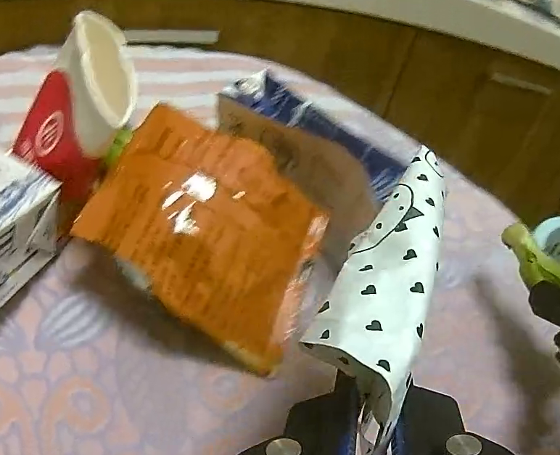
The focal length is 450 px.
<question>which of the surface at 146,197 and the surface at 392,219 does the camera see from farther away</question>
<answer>The surface at 146,197</answer>
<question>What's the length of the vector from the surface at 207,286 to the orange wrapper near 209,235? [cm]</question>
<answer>Roughly 1.9 cm</answer>
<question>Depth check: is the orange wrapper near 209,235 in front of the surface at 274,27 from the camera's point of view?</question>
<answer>Yes</answer>
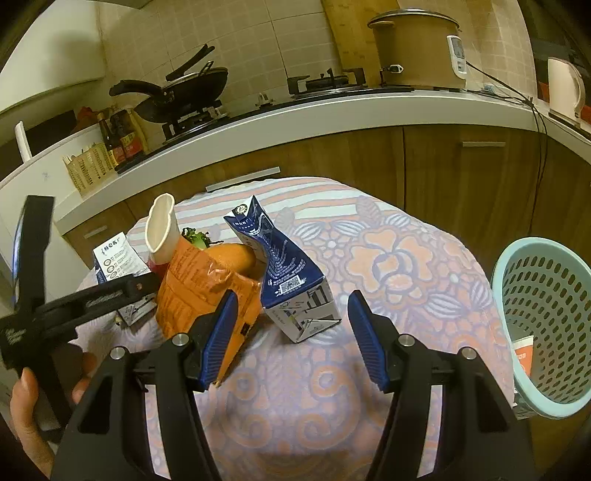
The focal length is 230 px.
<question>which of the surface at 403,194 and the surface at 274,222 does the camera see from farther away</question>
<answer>The surface at 403,194</answer>
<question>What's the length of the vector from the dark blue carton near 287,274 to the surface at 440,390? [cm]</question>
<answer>Roughly 12.5 cm</answer>
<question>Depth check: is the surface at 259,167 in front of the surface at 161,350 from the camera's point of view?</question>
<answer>No</answer>
